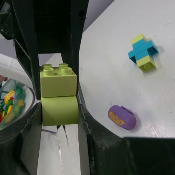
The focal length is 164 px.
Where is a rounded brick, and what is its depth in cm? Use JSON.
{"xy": [59, 110], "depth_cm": 14.0}
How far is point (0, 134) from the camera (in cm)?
7.7
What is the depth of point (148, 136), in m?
0.345
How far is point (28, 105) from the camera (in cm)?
84.5
